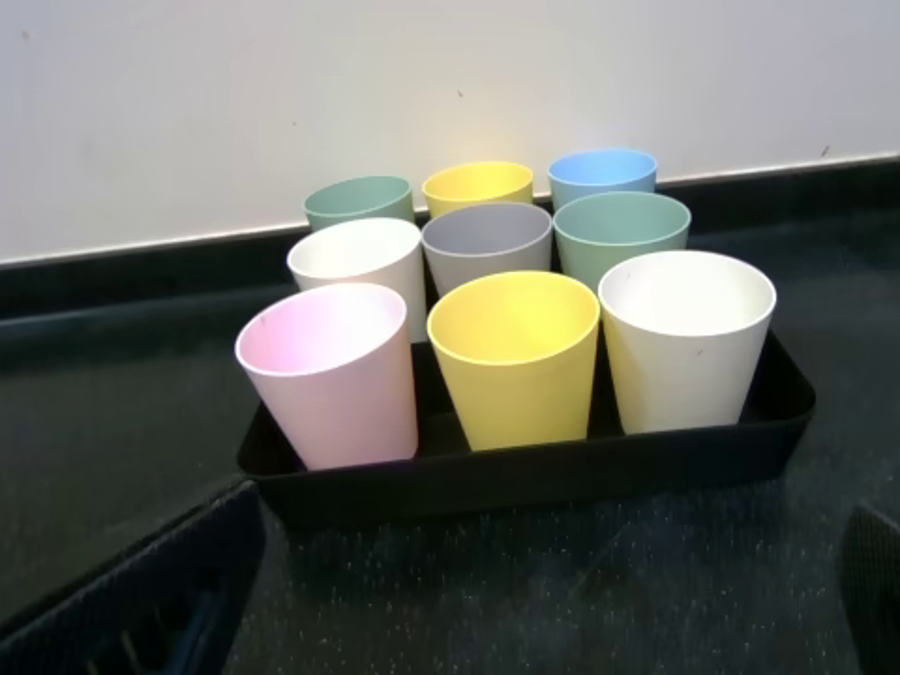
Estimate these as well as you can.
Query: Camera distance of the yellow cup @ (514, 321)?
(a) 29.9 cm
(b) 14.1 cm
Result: a
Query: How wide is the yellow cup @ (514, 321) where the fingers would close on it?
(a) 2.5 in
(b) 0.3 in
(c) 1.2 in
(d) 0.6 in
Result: a
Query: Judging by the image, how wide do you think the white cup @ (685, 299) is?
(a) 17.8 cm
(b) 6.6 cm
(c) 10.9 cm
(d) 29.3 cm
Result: b
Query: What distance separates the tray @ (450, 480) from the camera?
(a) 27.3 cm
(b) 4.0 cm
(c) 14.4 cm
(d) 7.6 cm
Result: a
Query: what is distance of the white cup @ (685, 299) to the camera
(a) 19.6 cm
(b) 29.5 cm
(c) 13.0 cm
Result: b
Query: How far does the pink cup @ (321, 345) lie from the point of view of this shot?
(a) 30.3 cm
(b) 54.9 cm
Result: a
